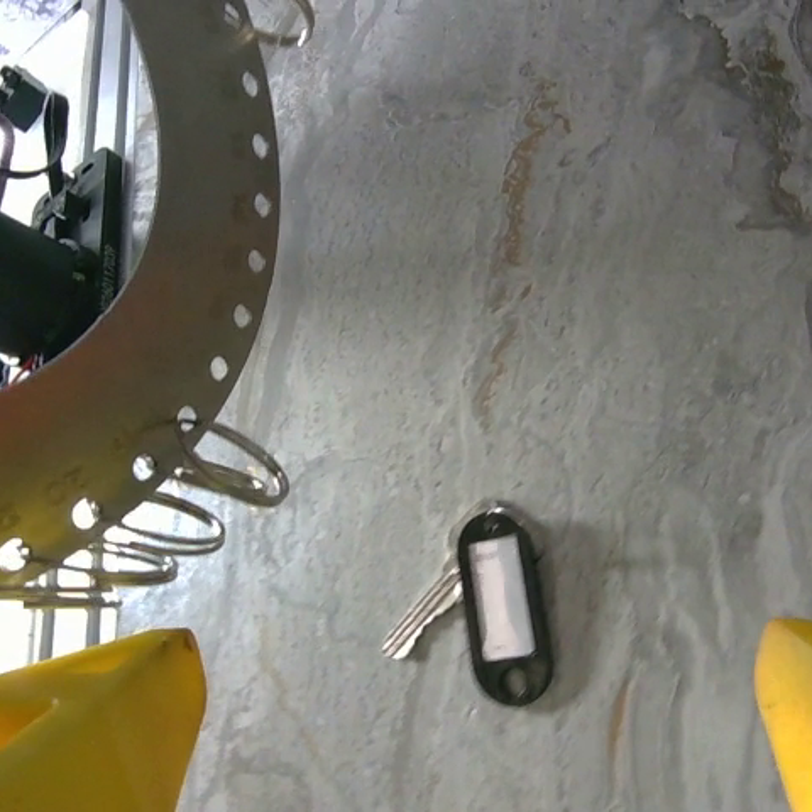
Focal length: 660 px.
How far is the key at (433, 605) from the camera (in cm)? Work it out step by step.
Actual size ≈ 3.1 cm
Opposite edges: (390, 658), (459, 574)
Size in the image = √((459 - 390)² + (658 - 574)²) = 109 px
Distance from the camera = focal length × actual size / size in the image = 660 × 3.1 / 109 = 18.8 cm
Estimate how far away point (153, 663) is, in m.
0.082
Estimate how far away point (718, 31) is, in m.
0.199
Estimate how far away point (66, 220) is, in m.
0.358
